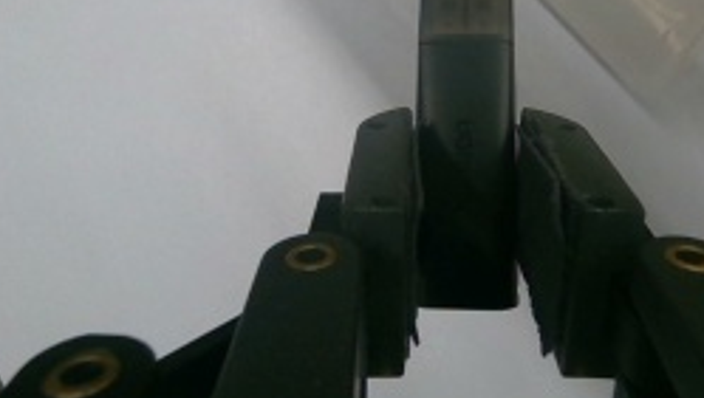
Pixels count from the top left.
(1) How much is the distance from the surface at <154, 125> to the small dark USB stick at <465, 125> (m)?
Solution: Approximately 0.171 m.
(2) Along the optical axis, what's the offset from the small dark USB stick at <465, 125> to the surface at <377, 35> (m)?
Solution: The surface at <377, 35> sits 0.139 m further back.
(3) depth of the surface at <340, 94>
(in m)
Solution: Close to 0.224 m.
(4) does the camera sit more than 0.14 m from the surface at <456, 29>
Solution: nope
